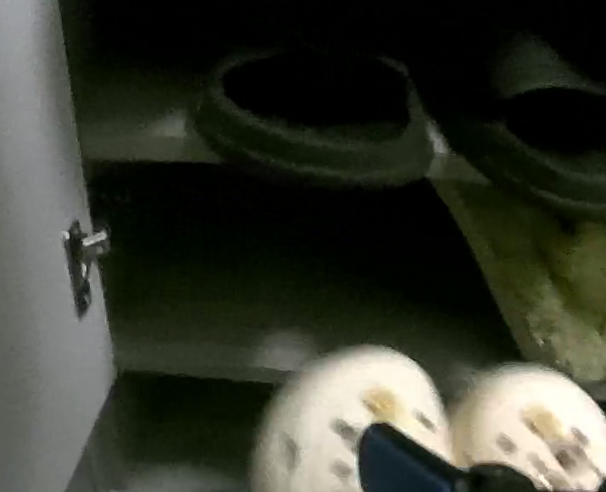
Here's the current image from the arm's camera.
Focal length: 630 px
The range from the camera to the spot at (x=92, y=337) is 40.8cm.
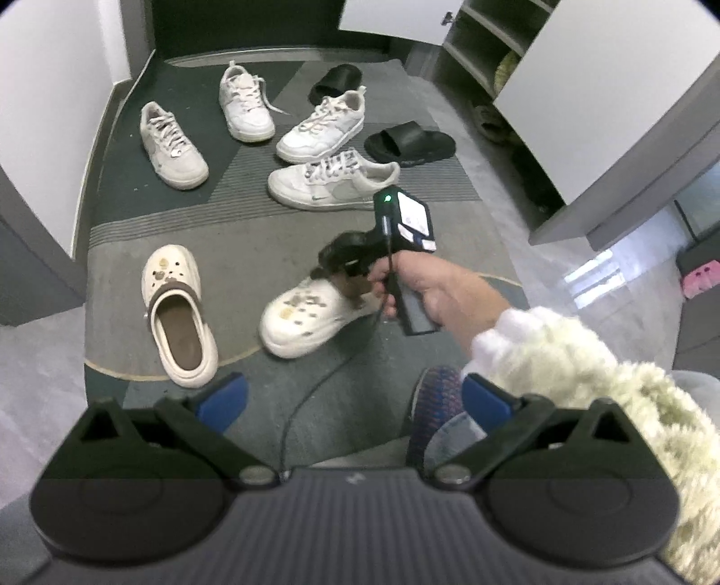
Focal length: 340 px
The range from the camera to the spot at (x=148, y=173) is 63.2cm.
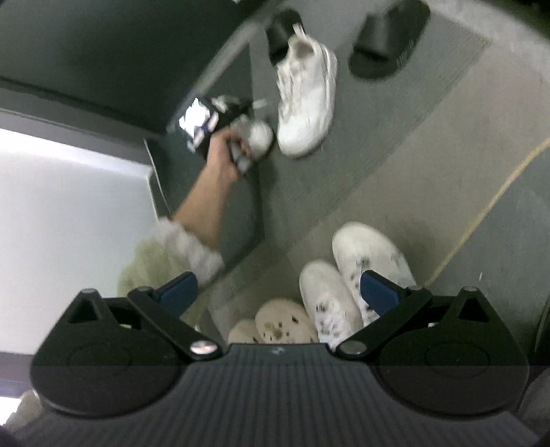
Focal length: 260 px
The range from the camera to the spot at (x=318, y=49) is 46.6cm.
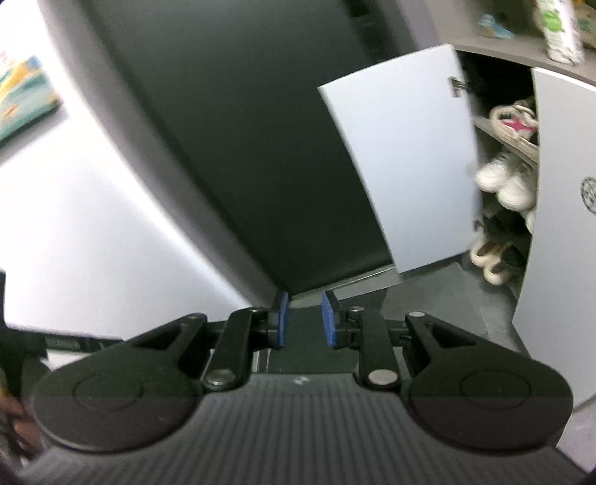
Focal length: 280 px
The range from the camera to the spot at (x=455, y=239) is 93.2cm.
